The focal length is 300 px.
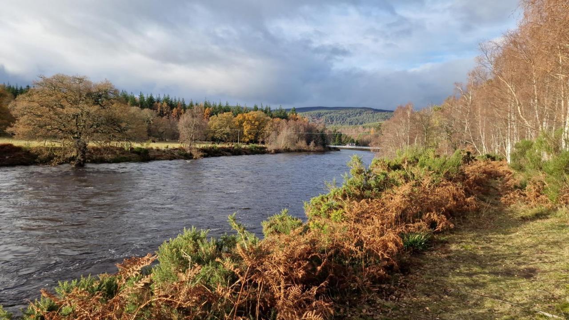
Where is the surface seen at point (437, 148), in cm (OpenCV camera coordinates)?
(2290, -170, 4509)

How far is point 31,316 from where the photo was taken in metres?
4.17

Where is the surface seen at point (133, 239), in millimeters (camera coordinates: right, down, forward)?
(-5376, 2826, 10711)

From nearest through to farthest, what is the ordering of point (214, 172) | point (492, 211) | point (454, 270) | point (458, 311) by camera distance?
point (458, 311), point (454, 270), point (492, 211), point (214, 172)

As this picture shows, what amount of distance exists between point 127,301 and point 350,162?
8767mm

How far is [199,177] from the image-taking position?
93.5ft

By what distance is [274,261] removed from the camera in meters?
4.71

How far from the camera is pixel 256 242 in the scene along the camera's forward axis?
588 centimetres

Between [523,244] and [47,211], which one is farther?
[47,211]

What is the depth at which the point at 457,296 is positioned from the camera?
4.82 meters

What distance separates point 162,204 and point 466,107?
37.0 m

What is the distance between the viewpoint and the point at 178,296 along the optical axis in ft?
12.2

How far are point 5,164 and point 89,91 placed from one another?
10.8 metres

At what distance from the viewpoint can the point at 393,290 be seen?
5.15 metres

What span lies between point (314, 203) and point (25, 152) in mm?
35999

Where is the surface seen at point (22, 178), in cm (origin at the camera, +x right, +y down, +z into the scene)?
(-1959, 138, 2244)

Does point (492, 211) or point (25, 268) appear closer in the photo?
point (25, 268)

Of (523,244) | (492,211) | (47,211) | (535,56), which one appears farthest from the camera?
(535,56)

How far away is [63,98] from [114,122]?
18.0ft

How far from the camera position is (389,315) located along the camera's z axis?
4406mm

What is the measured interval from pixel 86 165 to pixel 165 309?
3547cm

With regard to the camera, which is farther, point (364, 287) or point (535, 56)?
point (535, 56)

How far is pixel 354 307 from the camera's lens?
4691 mm
